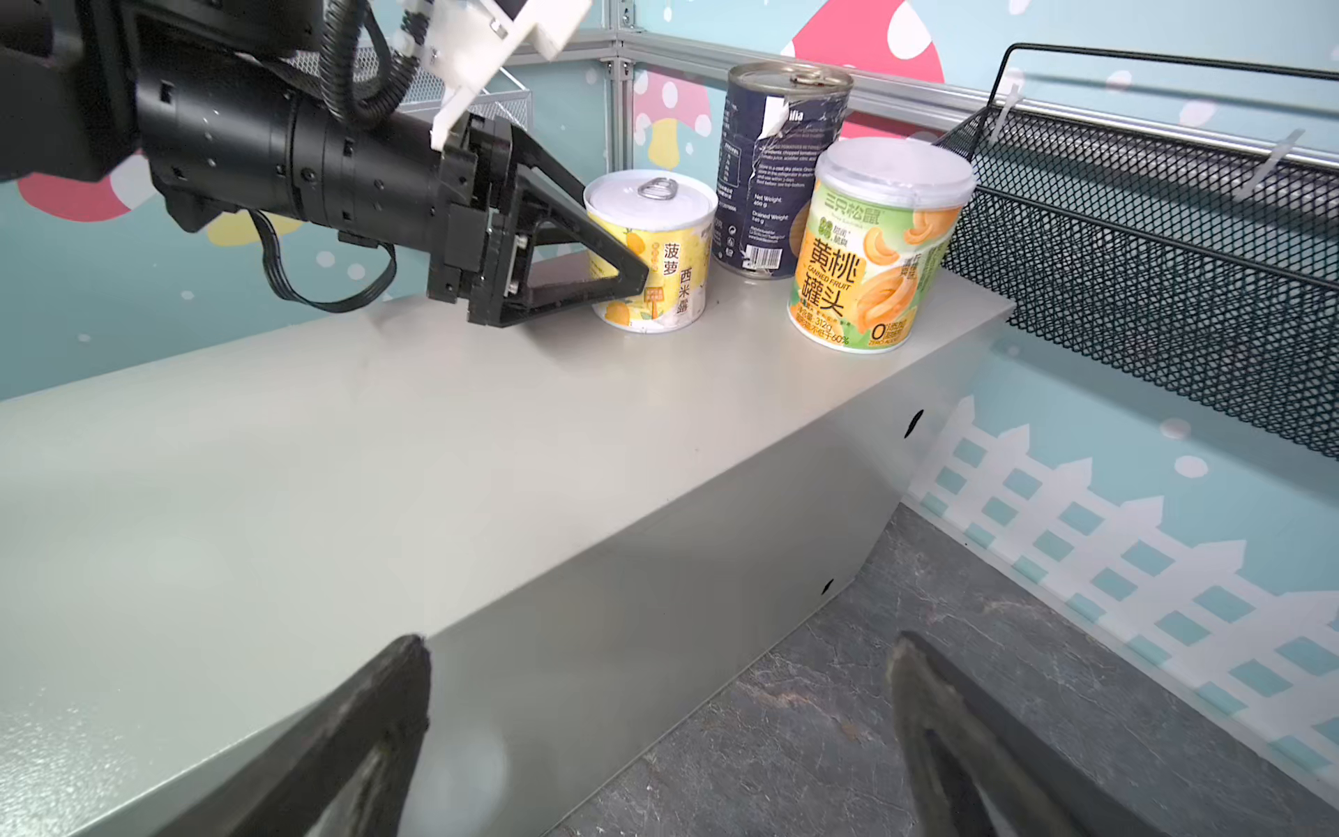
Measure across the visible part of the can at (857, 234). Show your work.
True size: about 7.1 cm
Edge pixels: (809, 213), (936, 269)
Size in the image = sqrt((936 - 809)^2 + (269 - 213)^2) = 139 px
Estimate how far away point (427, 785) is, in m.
0.211
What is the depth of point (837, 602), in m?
0.531
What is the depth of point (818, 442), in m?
0.249
